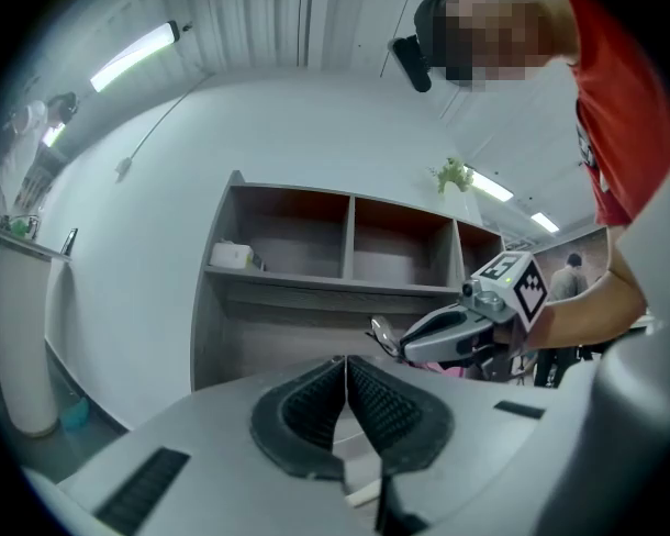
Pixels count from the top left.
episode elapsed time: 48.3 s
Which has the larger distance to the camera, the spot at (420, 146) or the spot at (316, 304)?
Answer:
The spot at (420, 146).
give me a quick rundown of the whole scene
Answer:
A wide fisheye view past a gripper with dark textured jaws, facing a grey shelf unit against a pale wall. Someone in a red shirt and dark cap leans in from the right, with a second gripper device carrying black-and-white markers near their arm. Other people are visible in the background under strip lights.
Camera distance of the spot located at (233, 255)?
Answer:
323 mm.
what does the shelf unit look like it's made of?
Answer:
It looks like wood or wood-effect board with a greyish finish.
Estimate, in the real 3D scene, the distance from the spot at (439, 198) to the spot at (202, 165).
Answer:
1004 mm.
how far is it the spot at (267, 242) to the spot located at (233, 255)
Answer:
147 mm.
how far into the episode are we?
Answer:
We're 48.3 s into the episode.
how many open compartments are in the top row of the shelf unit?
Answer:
Three compartments.
